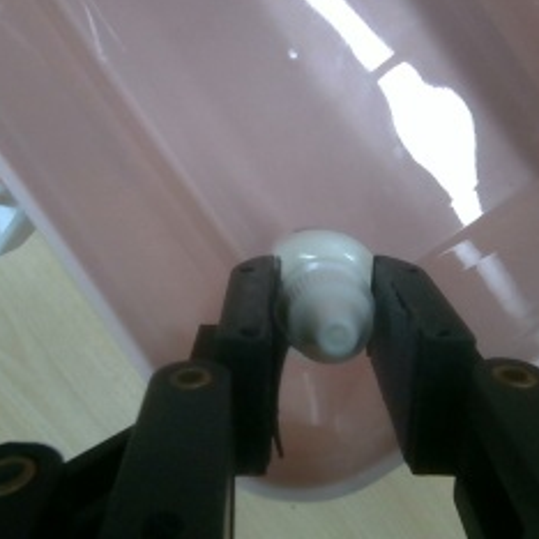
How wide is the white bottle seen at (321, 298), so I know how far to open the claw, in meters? 0.017 m.
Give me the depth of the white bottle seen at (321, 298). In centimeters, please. 9.3 cm.
